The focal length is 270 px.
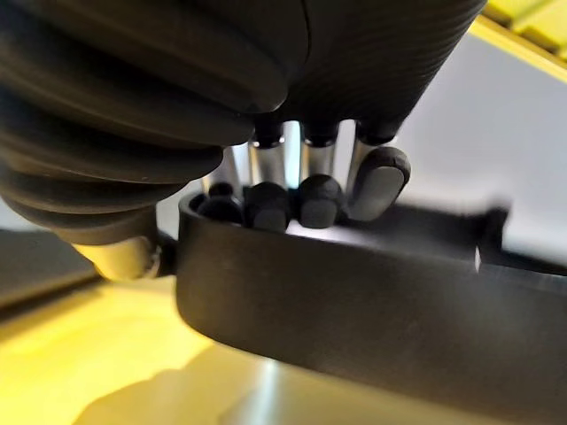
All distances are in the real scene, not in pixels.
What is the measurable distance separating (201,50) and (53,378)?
0.156 metres

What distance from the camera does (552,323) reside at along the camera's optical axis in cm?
8.2

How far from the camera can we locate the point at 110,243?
8.6 cm

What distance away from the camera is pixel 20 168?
54mm

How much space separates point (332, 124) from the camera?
9.2cm

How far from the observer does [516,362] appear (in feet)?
0.275

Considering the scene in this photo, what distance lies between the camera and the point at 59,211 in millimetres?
61

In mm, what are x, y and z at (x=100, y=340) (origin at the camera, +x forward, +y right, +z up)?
(151, -100, -66)

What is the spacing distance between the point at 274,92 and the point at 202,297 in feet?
0.247

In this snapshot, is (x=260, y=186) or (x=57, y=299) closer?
(x=260, y=186)

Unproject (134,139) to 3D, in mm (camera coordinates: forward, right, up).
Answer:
(56, -30, 18)

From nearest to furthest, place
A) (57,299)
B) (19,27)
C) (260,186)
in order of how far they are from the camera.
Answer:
(19,27) < (260,186) < (57,299)

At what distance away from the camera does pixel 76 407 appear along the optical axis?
4.33 inches

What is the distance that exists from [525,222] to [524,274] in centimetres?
29.4

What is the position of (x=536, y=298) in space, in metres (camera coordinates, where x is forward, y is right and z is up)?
(0.082, 0.081, -0.024)

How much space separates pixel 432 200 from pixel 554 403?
225 mm

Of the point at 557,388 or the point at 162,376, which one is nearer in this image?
the point at 557,388

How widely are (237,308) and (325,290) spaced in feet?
0.106

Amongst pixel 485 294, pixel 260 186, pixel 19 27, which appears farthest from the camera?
pixel 260 186

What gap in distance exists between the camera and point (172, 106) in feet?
0.168

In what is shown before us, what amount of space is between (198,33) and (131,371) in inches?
5.96

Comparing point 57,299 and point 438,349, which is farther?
point 57,299

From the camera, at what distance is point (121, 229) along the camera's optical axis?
0.083m
